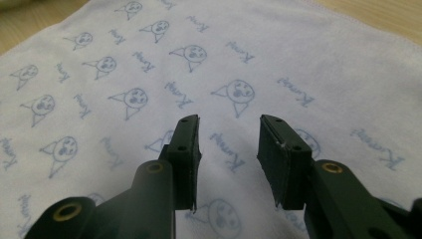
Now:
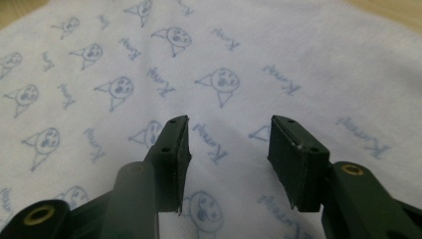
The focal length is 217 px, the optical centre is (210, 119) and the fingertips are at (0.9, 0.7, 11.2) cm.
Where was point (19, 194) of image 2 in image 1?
[38, 201]
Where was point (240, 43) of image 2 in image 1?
[254, 56]
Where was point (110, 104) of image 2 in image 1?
[125, 113]
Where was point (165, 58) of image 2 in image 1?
[183, 73]
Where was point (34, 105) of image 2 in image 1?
[51, 114]
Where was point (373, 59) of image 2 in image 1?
[385, 73]
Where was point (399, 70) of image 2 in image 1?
[411, 83]
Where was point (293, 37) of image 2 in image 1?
[305, 51]
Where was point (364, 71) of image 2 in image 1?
[376, 84]
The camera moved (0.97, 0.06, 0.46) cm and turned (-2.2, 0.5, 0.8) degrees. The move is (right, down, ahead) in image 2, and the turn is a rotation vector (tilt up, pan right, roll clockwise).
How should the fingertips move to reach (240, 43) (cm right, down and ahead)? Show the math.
Same point in image 1: (254, 56)
Lens distortion: small
Without the rotation = (254, 56) rotated by (2.2, -0.5, -0.8) degrees = (252, 46)
Parallax in x = 252 - 240 = 12 px
Pixels from centre = 252 - 210 = 42 px
Depth = (focal length * move right - pixels from centre * move ahead) / parallax = (217 * 0.97 - 42 * 0.46) / 12 = (210.49 - 19.32) / 12 = 191.17 / 12 = 15.9 cm
Right of the camera = (x - centre x) * depth / focal length = (240 - 210) * 15.9 / 217 = 2.2 cm
Down from the camera = (y - centre y) * depth / focal length = (43 - 119) * 15.9 / 217 = -5.6 cm
Offset = (right, down, depth) - fingertips = (2.2, -5.6, 15.9) - (0.9, 0.7, 11.2) = (1.3, -6.3, 4.7) cm
Is that point where the fingertips would close? no
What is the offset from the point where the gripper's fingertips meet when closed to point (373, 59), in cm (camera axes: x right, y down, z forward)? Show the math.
Same point in image 1: (385, 73)
Lens distortion: small
Without the rotation = (385, 73) rotated by (2.2, -0.5, -0.8) degrees = (383, 62)
Parallax in x = 383 - 373 = 10 px
Pixels from centre = 383 - 210 = 173 px
Depth = (focal length * move right - pixels from centre * move ahead) / parallax = (217 * 0.97 - 173 * 0.46) / 10 = (210.49 - 79.58) / 10 = 130.91 / 10 = 13.1 cm
Right of the camera = (x - centre x) * depth / focal length = (373 - 210) * 13.1 / 217 = 9.8 cm
Down from the camera = (y - centre y) * depth / focal length = (59 - 119) * 13.1 / 217 = -3.6 cm
Offset = (right, down, depth) - fingertips = (9.8, -3.6, 13.1) - (0.9, 0.7, 11.2) = (8.9, -4.3, 1.9) cm
Is that point where the fingertips would close? no
